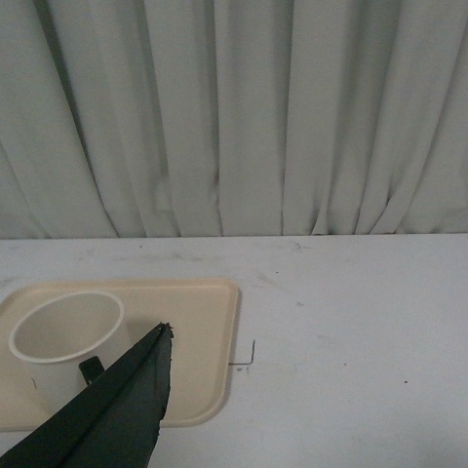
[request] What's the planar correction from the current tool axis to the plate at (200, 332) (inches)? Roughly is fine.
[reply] left 4in, down 10in
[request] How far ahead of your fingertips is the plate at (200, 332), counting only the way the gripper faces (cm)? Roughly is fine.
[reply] 27cm
